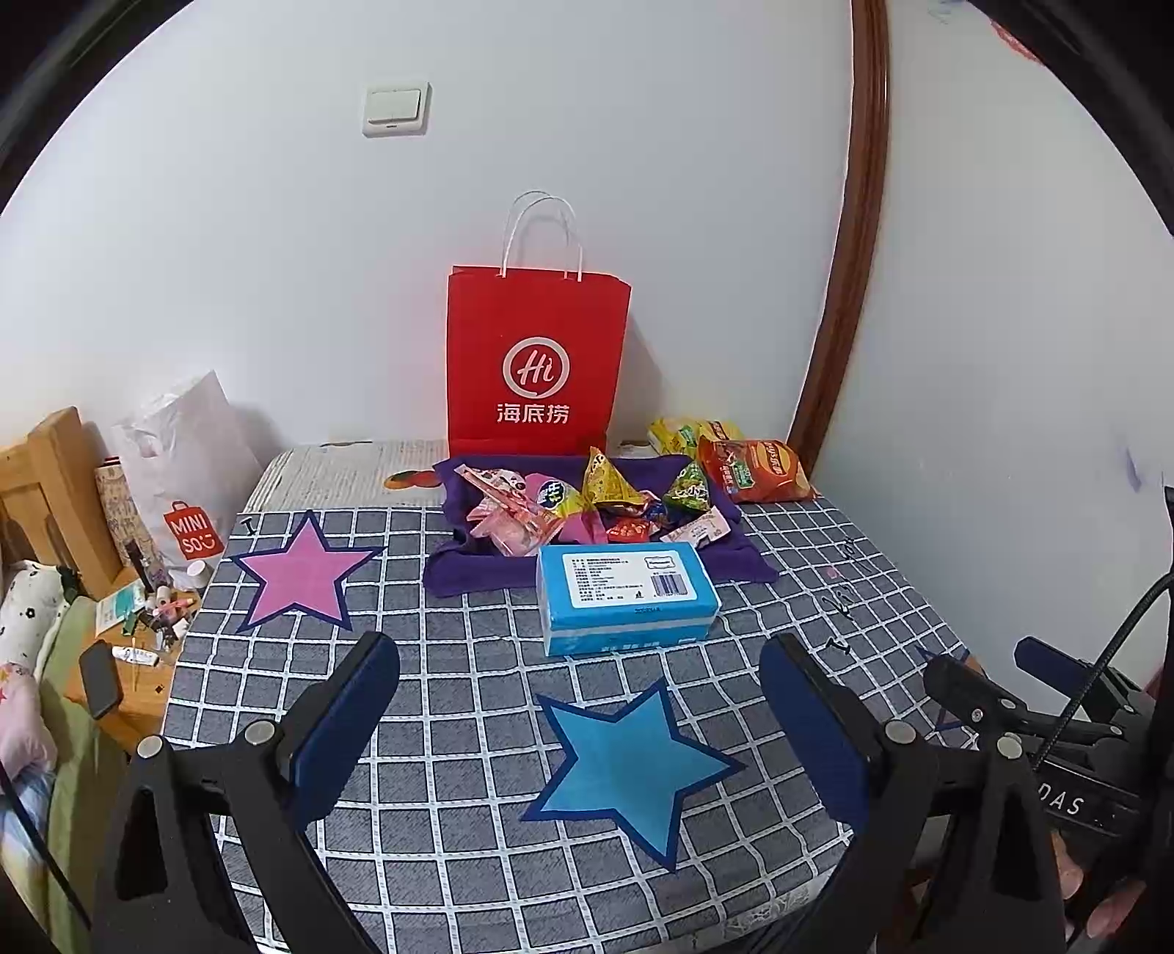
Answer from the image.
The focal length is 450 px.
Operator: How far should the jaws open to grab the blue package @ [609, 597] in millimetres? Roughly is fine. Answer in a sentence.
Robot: The estimated width of the blue package @ [609, 597] is 98 millimeters.
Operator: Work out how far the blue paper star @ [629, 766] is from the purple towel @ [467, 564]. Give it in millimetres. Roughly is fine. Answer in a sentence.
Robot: Measured point to point, the blue paper star @ [629, 766] and the purple towel @ [467, 564] are 238 millimeters apart.
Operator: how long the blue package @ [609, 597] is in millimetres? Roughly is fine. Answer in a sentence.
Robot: The object referred to as the blue package @ [609, 597] is roughly 162 millimeters long.
